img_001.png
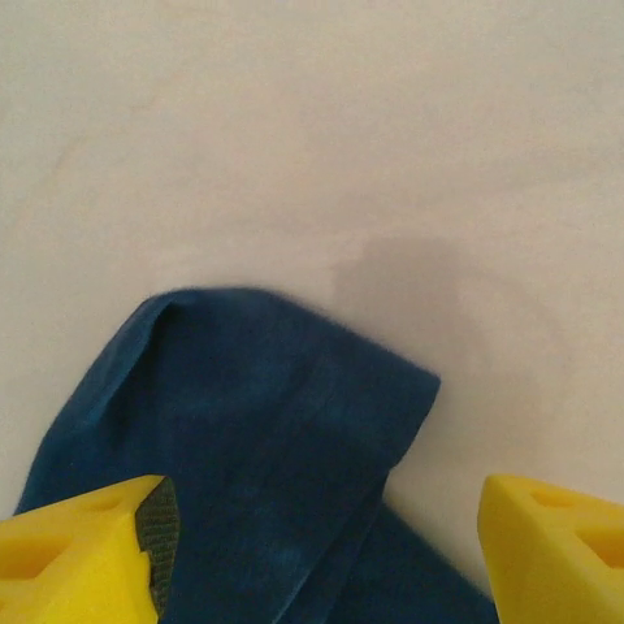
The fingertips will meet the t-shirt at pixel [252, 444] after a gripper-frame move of 1.5 cm to the left, 0.0 cm up and 1.5 cm forward.
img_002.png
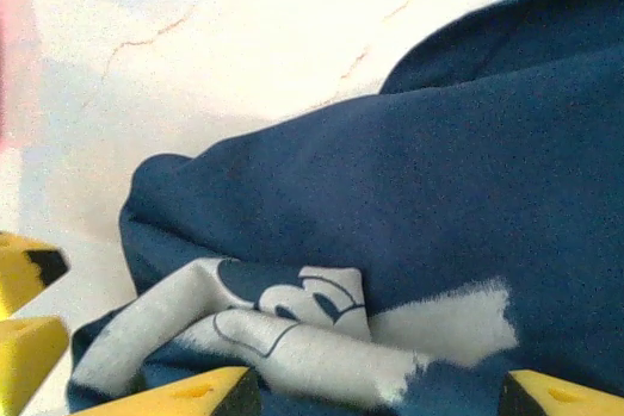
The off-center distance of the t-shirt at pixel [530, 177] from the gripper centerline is 4.2 cm to the right.
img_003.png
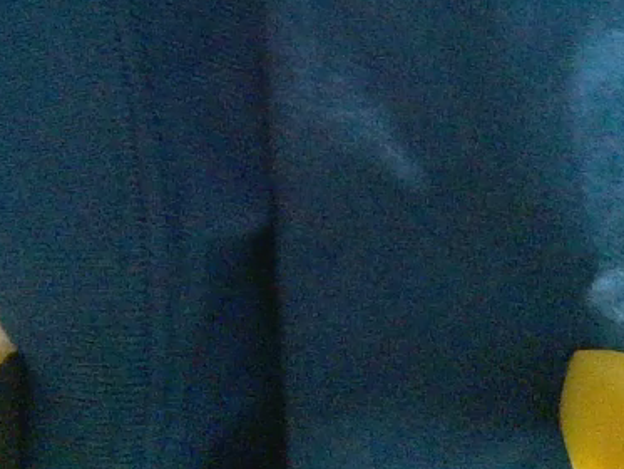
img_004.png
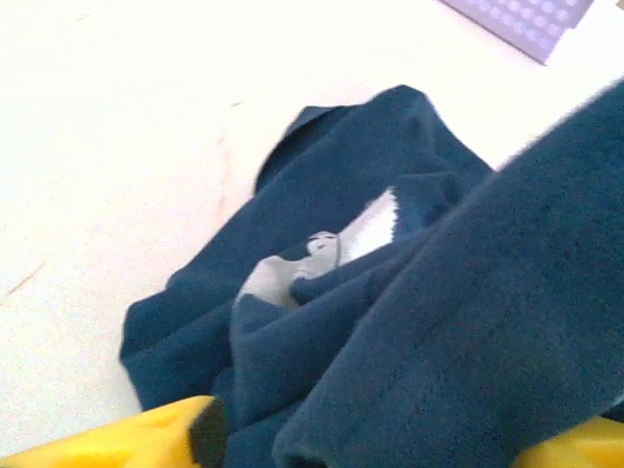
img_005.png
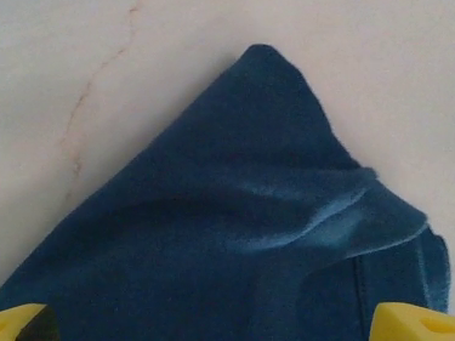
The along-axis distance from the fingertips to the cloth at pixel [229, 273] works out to 5.4 cm.
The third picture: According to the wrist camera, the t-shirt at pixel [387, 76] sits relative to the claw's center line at 4.5 cm up.
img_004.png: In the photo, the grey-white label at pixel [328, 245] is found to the left of the gripper.
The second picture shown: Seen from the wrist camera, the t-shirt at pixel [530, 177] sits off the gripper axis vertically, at 2.5 cm up.
